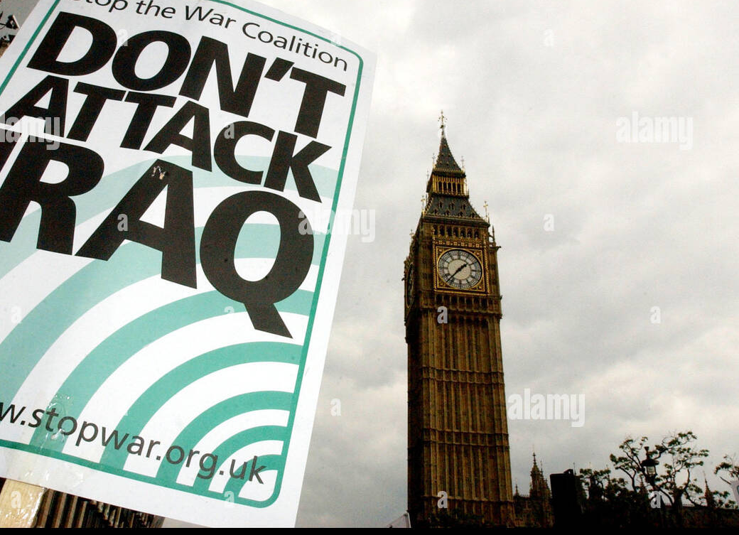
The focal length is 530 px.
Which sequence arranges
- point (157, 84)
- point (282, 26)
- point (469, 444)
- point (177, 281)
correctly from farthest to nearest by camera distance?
point (469, 444) > point (282, 26) > point (157, 84) > point (177, 281)

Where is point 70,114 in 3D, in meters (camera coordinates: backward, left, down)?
(-2.01, 1.18, -0.60)

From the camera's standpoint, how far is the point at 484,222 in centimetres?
6907

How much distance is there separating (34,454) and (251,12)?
83.8 inches

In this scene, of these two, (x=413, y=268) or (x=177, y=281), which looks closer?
(x=177, y=281)

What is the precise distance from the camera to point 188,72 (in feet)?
7.31

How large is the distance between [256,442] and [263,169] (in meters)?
1.05

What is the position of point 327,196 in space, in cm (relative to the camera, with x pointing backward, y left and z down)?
(-211, 17, -28)

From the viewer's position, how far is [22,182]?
1.82m

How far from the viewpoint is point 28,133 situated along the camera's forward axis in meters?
1.92

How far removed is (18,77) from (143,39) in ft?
1.81

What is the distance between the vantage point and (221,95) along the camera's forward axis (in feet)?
7.19

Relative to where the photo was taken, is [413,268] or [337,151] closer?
[337,151]

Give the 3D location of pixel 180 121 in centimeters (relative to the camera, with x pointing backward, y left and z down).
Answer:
(-207, 76, -59)

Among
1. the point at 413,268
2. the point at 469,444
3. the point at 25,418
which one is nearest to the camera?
the point at 25,418

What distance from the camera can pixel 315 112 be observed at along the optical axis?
234 cm

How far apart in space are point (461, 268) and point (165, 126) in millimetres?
66025

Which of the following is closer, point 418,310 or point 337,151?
point 337,151

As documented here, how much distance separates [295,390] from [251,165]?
92 centimetres

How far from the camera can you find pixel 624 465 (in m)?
35.3

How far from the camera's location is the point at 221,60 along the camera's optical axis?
7.58ft

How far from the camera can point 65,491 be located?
149 cm

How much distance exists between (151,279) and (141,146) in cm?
58
